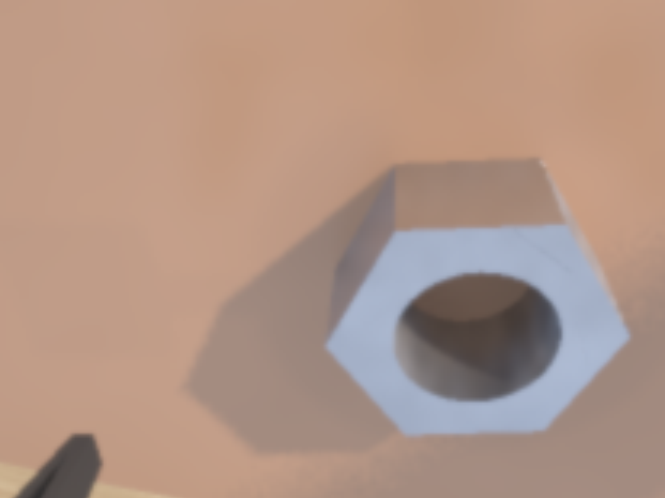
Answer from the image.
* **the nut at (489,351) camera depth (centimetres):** 11.6
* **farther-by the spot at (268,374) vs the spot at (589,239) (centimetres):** 2.1
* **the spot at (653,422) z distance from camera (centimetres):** 13.5
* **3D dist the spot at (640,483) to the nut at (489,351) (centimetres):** 6.0
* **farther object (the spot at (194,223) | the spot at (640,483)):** spot at (640,483)
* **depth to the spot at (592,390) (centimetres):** 13.1
